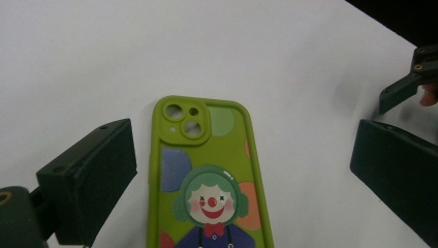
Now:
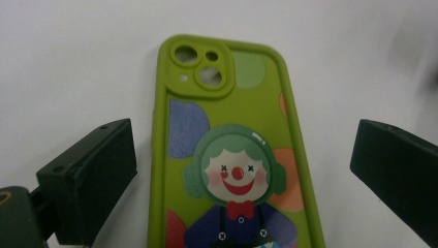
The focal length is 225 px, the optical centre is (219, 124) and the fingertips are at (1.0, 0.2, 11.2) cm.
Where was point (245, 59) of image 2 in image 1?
[219, 112]
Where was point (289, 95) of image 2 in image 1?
[252, 140]
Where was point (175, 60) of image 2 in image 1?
[166, 116]
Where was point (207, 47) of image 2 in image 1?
[190, 104]
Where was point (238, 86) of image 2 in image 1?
[213, 134]
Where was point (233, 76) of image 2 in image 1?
[210, 127]
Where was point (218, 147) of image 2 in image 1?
[198, 182]
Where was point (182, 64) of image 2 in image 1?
[171, 119]
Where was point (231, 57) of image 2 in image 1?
[208, 111]
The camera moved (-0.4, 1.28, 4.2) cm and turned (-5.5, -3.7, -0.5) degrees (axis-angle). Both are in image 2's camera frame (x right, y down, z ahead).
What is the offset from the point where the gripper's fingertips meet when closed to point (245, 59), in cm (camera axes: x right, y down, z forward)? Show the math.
Match in image 1: (219, 112)
Lens distortion: small
With the camera's turn undone = (219, 112) rotated by (5.5, 3.7, 0.5) degrees = (234, 90)
Parallax in y = 90 − 59 = 31 px
Pixels from centre = 90 − 124 = -34 px
Depth = (focal length × move down − pixels from centre × move ahead) / parallax = (225 × 1.28 − (-34) × 4.2) / 31 = (288 − (-142.8)) / 31 = 430.8 / 31 = 13.9 cm
Right of the camera = (x − centre x) × depth / focal length = (245 − 219) × 13.9 / 225 = 1.6 cm
Down from the camera = (y − centre y) × depth / focal length = (59 − 124) × 13.9 / 225 = -4.0 cm
Offset = (right, down, depth) − fingertips = (1.6, -4.0, 13.9) − (1.0, 0.2, 11.2) = (0.6, -4.2, 2.7) cm
Would closing now pinch that exact spot? no
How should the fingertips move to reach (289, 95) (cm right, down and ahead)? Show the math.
Match in image 1: (252, 140)
Lens distortion: small
With the camera's turn undone = (252, 140) rotated by (5.5, 3.7, 0.5) degrees = (267, 119)
Parallax in y = 119 − 95 = 24 px
Pixels from centre = 119 − 124 = -5 px
Depth = (focal length × move down − pixels from centre × move ahead) / parallax = (225 × 1.28 − (-5) × 4.2) / 24 = (288 − (-21)) / 24 = 309 / 24 = 12.9 cm
Right of the camera = (x − centre x) × depth / focal length = (289 − 219) × 12.9 / 225 = 4.0 cm
Down from the camera = (y − centre y) × depth / focal length = (95 − 124) × 12.9 / 225 = -1.7 cm
Offset = (right, down, depth) − fingertips = (4.0, -1.7, 12.9) − (1.0, 0.2, 11.2) = (3.0, -1.9, 1.7) cm
Would closing now pinch that exact spot? no
